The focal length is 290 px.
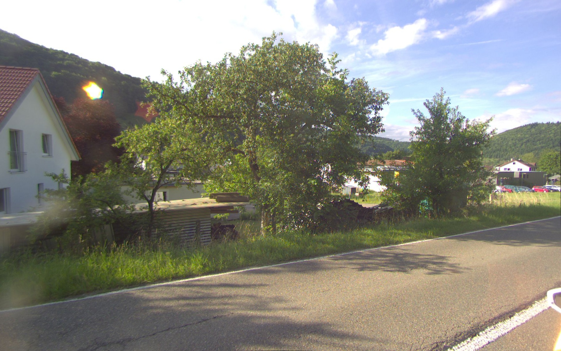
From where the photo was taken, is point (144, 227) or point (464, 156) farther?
point (464, 156)

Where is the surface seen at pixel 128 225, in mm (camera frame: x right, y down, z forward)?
(-3573, 1053, 6664)

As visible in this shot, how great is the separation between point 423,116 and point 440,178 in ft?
12.1

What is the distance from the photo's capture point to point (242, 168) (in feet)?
40.8

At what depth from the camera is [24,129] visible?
1589cm

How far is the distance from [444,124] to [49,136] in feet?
73.8

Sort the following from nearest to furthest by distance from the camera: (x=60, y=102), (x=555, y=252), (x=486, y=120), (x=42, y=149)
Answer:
(x=555, y=252)
(x=486, y=120)
(x=42, y=149)
(x=60, y=102)

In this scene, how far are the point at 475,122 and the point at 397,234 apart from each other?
7665 millimetres

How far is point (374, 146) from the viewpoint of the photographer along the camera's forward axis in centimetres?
1339

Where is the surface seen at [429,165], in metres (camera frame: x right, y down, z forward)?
(6.53, -0.53, 12.82)

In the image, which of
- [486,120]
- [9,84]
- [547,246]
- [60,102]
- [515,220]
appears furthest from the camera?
[60,102]

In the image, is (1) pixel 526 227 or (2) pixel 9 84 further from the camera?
(2) pixel 9 84

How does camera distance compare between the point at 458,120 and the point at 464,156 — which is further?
the point at 464,156

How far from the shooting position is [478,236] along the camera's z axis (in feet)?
24.6

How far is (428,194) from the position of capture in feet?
39.7

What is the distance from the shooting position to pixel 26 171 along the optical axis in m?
16.0

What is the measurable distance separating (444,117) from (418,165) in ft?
7.28

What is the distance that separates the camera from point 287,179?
8.66 metres

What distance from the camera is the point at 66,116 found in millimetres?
27718

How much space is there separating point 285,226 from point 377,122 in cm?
647

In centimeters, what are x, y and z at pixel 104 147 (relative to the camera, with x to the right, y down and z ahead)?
(-1595, -258, 2581)

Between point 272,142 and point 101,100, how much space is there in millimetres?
27273

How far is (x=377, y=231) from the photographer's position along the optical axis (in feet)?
24.7
